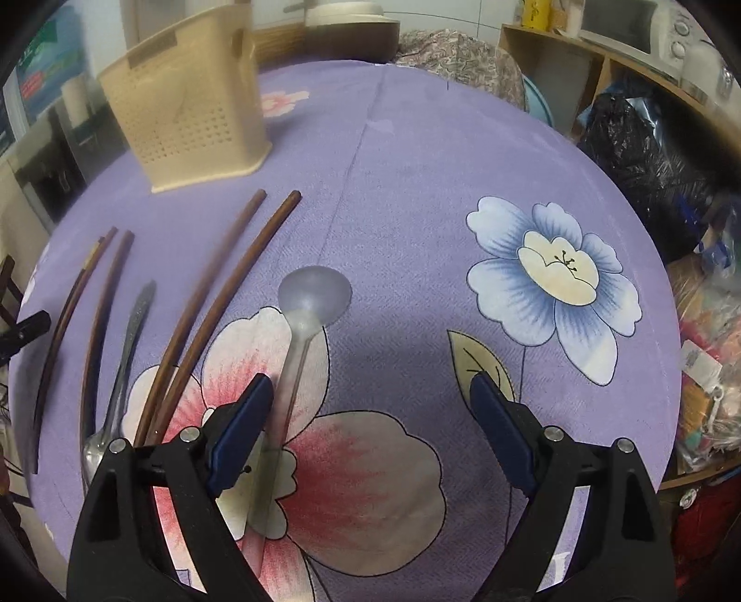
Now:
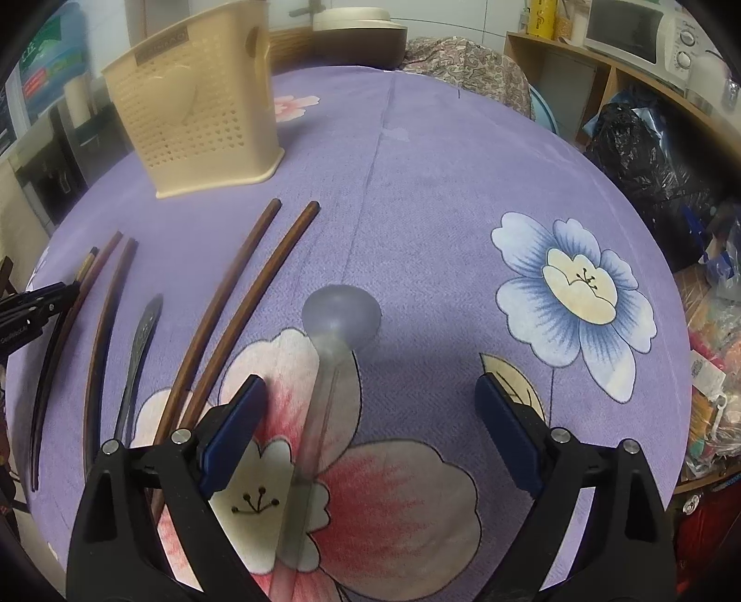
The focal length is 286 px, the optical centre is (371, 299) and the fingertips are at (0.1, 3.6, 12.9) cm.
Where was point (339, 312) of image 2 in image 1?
[312, 290]
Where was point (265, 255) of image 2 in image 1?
[248, 241]
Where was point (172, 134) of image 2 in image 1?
[165, 132]
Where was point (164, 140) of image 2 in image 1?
[157, 137]
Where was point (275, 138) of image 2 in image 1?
[262, 133]
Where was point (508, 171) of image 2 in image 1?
[490, 159]
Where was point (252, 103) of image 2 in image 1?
[238, 101]
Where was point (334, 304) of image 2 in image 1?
[307, 283]
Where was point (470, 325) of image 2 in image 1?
[439, 304]
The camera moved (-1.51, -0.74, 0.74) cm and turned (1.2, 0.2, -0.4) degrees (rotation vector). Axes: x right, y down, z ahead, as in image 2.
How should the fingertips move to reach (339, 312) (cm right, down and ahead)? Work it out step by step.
In image 1: (312, 290)
Lens distortion: small
With the camera's turn undone = (312, 290) rotated by (-1.2, -0.2, 0.4) degrees = (311, 296)
Shift in x = 311 - 339 = -28 px
Pixels from centre = 311 - 371 = -60 px
Depth = (focal length × move right - pixels from centre × move ahead) / shift = (286 × (-1.51) - (-60) × 0.74) / (-28) = (-431.86 - (-44.4)) / (-28) = -387.46 / (-28) = 13.8 cm
Right of the camera = (x - centre x) × depth / focal length = (339 - 371) × 13.8 / 286 = -1.5 cm
Down from the camera = (y - centre y) × depth / focal length = (312 - 299) × 13.8 / 286 = 0.6 cm
Offset = (right, down, depth) - fingertips = (-1.5, 0.6, 13.8) - (0.1, 3.6, 12.9) = (-1.6, -3.0, 0.9) cm
Between the fingers? no
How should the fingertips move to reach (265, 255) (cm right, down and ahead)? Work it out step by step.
In image 1: (248, 241)
Lens distortion: too large to triangulate
Estimated depth ≈ 16.3 cm
Right of the camera ≈ -6.5 cm
Down from the camera ≈ -2.6 cm
Offset = (right, down, depth) - fingertips = (-6.5, -2.6, 16.3) - (0.1, 3.6, 12.9) = (-6.6, -6.2, 3.4) cm
Between the fingers? no
